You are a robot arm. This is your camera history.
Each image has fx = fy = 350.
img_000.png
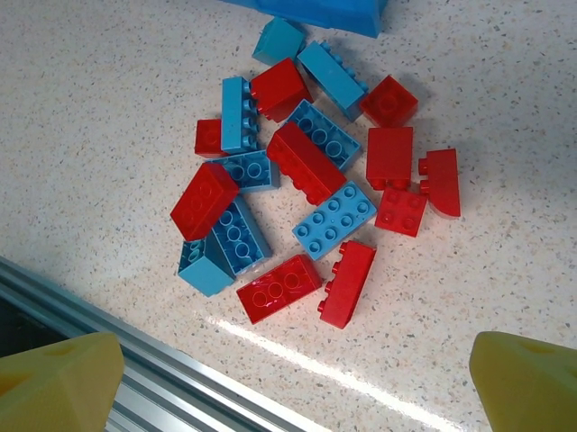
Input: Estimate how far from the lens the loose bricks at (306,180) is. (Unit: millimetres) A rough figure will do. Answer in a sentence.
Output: The photo places the loose bricks at (306,180) at a depth of 276 mm.
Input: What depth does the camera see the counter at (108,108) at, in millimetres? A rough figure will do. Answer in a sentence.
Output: The counter at (108,108) lies at roughly 391 mm from the camera.
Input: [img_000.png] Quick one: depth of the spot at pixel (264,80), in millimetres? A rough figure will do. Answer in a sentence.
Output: The camera sees the spot at pixel (264,80) at a depth of 294 mm.
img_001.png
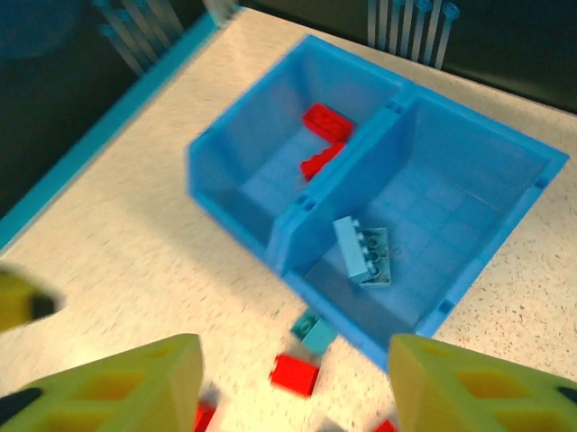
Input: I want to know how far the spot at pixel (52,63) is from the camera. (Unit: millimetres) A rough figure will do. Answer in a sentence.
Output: The spot at pixel (52,63) appears at a camera distance of 520 mm.
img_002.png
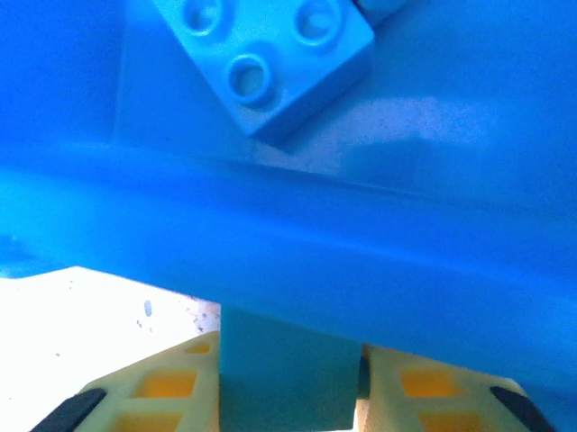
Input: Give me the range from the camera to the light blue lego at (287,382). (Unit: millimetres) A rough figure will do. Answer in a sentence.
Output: The distance from the camera to the light blue lego at (287,382) is 69 mm.
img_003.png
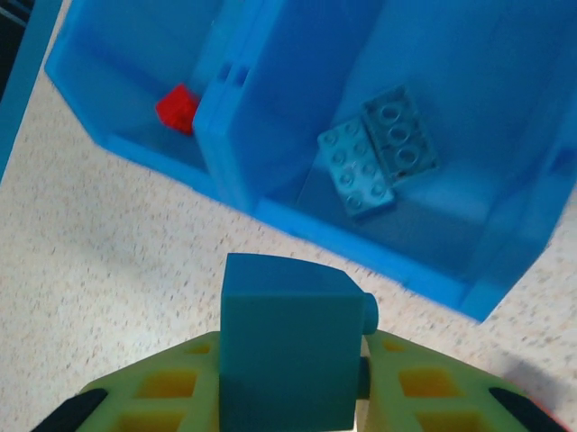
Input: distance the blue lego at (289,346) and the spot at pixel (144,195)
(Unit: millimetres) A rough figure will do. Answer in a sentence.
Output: The straight-line distance between the blue lego at (289,346) and the spot at pixel (144,195) is 305 mm.
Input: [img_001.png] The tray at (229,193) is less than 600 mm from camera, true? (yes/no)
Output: Yes.
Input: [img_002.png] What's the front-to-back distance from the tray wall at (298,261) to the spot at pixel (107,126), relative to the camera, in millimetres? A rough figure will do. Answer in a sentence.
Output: The camera's distance to the spot at pixel (107,126) is greater than its distance to the tray wall at (298,261) by 60 mm.
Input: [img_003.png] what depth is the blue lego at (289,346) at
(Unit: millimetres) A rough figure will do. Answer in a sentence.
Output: The camera sees the blue lego at (289,346) at a depth of 68 mm.
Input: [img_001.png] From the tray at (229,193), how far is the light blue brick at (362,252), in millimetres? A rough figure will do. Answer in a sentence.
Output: The distance of the tray at (229,193) from the light blue brick at (362,252) is about 205 mm.
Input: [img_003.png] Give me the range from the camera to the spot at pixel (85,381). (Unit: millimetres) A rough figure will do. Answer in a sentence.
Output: The spot at pixel (85,381) is at a depth of 329 mm.
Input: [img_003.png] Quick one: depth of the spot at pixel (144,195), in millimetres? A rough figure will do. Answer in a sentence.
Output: From the lens, the spot at pixel (144,195) is about 336 mm away.
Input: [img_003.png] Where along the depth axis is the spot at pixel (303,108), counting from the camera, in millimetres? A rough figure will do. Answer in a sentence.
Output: The spot at pixel (303,108) has a depth from the camera of 228 mm.
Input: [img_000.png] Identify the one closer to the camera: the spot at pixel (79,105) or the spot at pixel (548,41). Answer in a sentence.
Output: Comparing the spot at pixel (79,105) with the spot at pixel (548,41), the nearer to the camera is the spot at pixel (548,41).
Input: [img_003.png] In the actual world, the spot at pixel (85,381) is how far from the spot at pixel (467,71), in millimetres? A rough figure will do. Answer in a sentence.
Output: Taking depth into account, the spot at pixel (85,381) and the spot at pixel (467,71) are 413 mm apart.
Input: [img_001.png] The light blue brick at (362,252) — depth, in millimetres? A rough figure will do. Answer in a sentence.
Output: The depth of the light blue brick at (362,252) is 356 mm.
